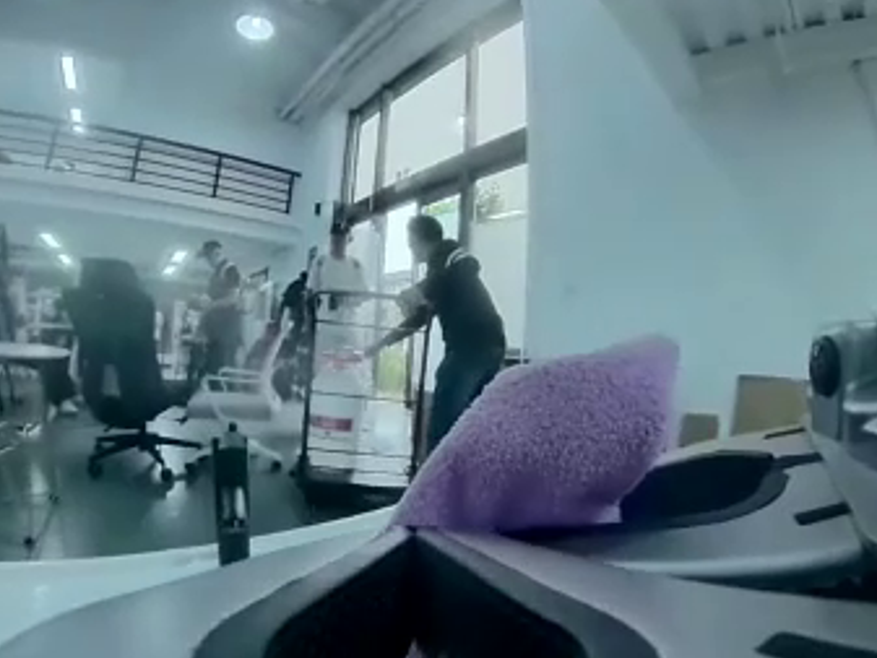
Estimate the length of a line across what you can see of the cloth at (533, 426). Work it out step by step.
Real size ≈ 4.3 cm
Endpoints: (528, 368), (543, 526)
Apparent size = √((543 − 528)² + (526 − 368)²) = 159 px
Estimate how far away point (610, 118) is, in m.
2.314
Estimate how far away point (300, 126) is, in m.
5.812
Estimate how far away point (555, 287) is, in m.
2.637
